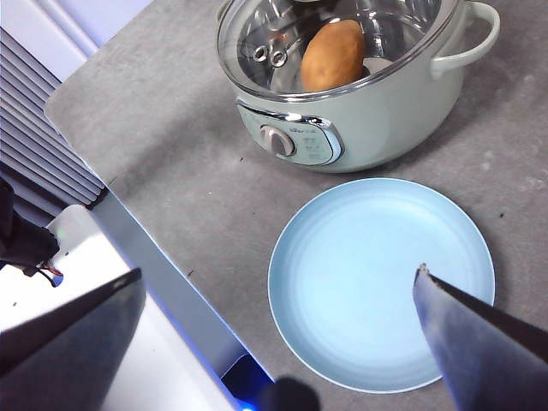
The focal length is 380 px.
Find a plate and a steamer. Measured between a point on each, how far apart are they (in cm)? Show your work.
Plate: pixel (381, 283), depth: about 36.3 cm
Steamer: pixel (360, 95), depth: about 32.2 cm
Gap across the image: about 16.8 cm
Depth gap = 36.3 - 32.2 = 4.1 cm
Total distance = sqrt(gap across the image^2 + depth gap^2) = sqrt(16.8^2 + 4.1^2) = 17.3 cm
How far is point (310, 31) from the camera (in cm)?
47.0
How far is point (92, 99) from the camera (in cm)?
68.9
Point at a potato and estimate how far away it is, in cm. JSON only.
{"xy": [333, 56], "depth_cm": 38.6}
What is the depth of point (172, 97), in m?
0.61
